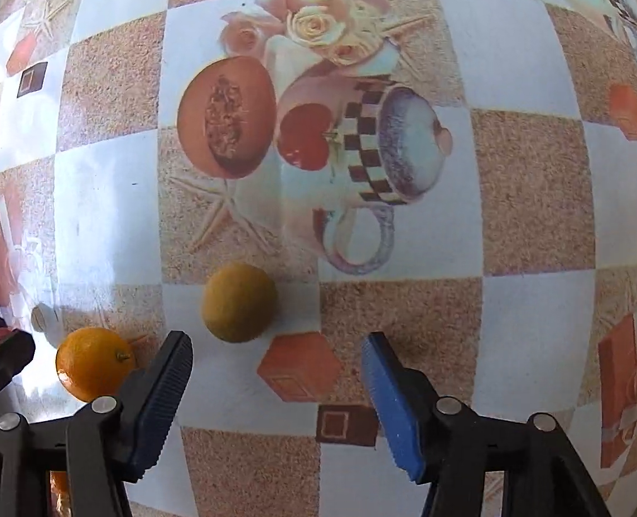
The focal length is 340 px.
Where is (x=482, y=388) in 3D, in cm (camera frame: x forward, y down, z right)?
(12.4, 5.3, 6.9)

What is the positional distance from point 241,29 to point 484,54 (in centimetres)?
10.4

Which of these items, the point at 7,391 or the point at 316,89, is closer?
the point at 316,89

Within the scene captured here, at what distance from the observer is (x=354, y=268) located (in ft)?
0.408

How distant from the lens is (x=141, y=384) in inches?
3.15

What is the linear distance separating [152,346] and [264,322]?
0.192 ft

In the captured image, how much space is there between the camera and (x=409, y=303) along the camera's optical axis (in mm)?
124

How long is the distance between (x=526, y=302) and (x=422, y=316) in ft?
0.152

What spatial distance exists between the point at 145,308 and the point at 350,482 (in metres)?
0.119

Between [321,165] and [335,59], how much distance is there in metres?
0.044

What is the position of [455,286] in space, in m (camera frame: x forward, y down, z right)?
(0.123, 0.010, 0.052)

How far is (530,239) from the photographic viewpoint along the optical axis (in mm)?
120

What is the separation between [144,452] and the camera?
0.206 ft

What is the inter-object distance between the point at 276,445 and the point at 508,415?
0.338 feet

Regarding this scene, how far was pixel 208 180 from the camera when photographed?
12.5 cm

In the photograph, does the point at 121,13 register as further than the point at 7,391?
No

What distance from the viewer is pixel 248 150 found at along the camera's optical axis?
12.4 cm

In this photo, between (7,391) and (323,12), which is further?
(7,391)

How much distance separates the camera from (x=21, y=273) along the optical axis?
134 millimetres

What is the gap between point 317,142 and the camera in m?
0.122

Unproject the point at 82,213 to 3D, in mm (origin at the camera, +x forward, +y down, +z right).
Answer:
(129, -21, -107)
